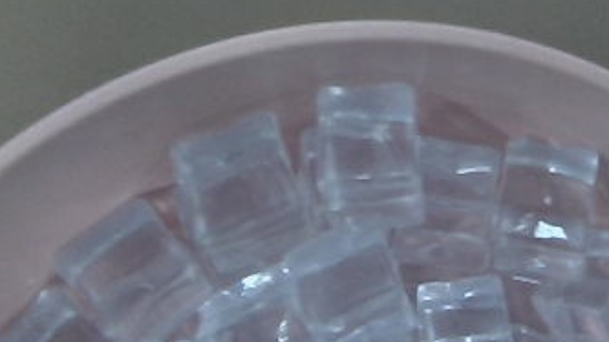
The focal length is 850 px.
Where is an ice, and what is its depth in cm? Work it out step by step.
Position in the image: (244, 200)
Edge pixels: (181, 221), (297, 177)
Apparent span = sqrt((297 - 181)^2 + (221 - 177)^2) = 124 px
Real span ≈ 2.7 cm
Depth = focal length * real span / apparent span = 850 * 2.7 / 124 = 18.5 cm
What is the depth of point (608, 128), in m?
0.17
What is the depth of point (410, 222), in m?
0.18
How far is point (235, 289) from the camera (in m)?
0.18
